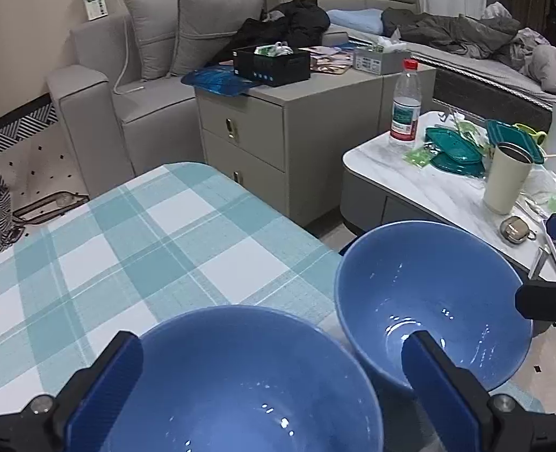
The distance separating the grey cabinet near (276,136) and the cup near (507,179) is roughly 498 mm.
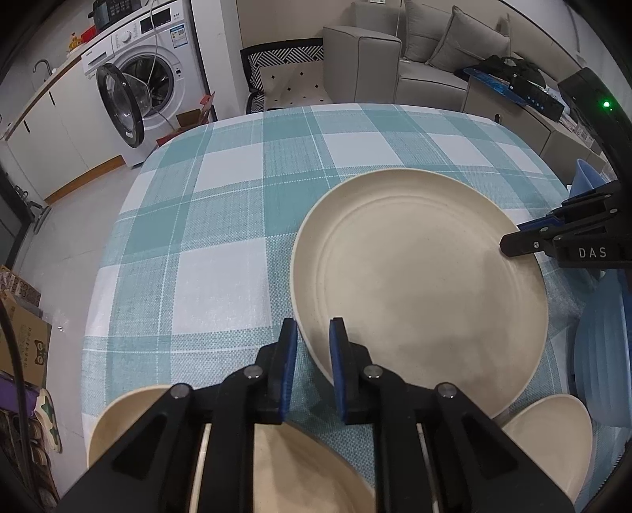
The distance separating the large round cream plate near (427,284) and the teal-checked counter near (221,252) is roughly 158 mm.
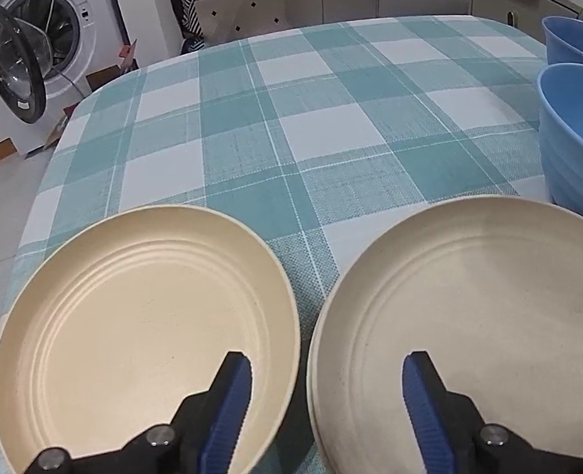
The distance separating the spot at pixel (110,185) and the teal-and-white checked woven cloth near (330,120) is roughly 208 mm.
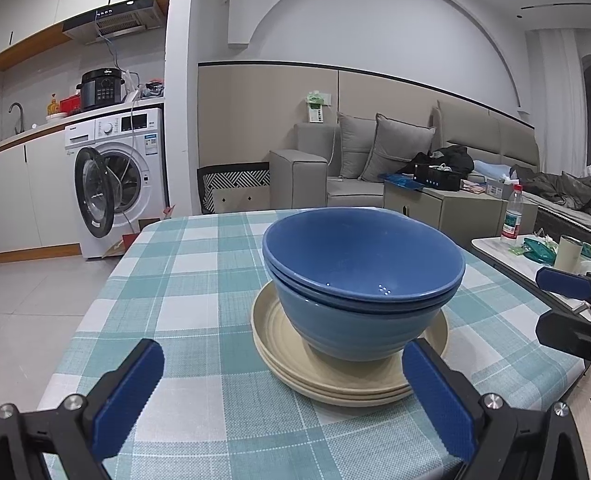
The distance separating the washing machine near (118,181) and the spot at pixel (116,139) is roughly 269 mm.
